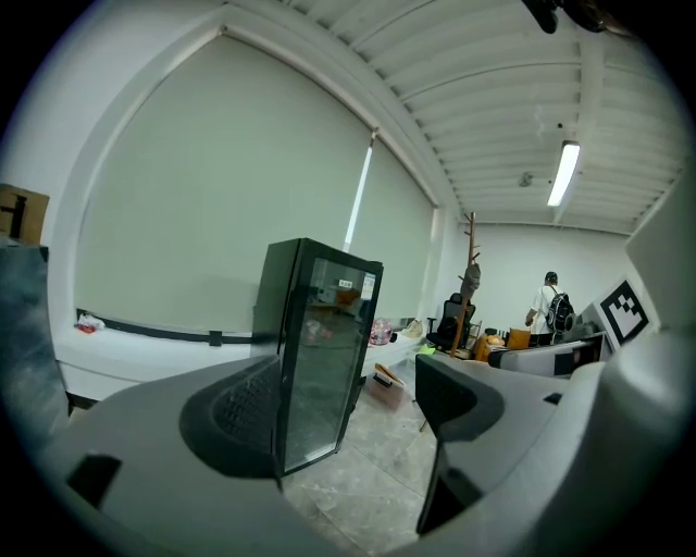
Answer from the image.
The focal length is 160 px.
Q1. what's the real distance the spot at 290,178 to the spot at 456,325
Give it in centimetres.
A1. 280.8 cm

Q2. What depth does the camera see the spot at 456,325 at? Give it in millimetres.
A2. 2252 mm

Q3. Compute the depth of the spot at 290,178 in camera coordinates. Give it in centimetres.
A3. 97.7 cm

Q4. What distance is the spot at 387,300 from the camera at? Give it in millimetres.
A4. 1912 mm

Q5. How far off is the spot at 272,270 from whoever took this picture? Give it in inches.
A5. 23.5 in

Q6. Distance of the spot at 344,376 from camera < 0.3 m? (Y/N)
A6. N

